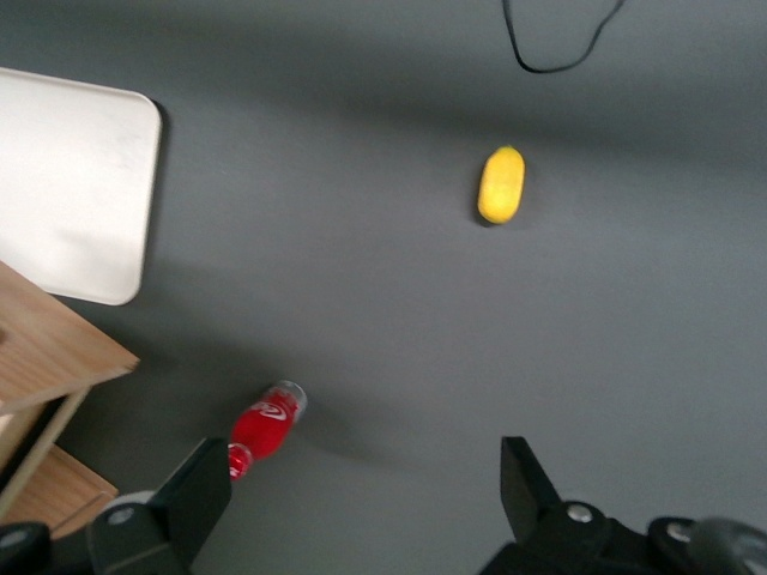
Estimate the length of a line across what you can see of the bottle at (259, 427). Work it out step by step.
Physical span ~ 5.2 cm
Endpoints: (244, 412), (279, 446)
Span in the image = sqrt((279 - 244)**2 + (446 - 412)**2) = 49 px
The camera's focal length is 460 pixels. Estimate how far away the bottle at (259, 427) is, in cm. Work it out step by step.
Distance = focal length * physical span / span in the image = 460 * 5.2 / 49 = 48.8 cm
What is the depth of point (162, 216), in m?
0.586
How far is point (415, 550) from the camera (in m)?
0.616
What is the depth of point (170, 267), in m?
0.592
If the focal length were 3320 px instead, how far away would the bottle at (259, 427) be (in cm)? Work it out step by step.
Distance = focal length * physical span / span in the image = 3320 * 5.2 / 49 = 352.3 cm
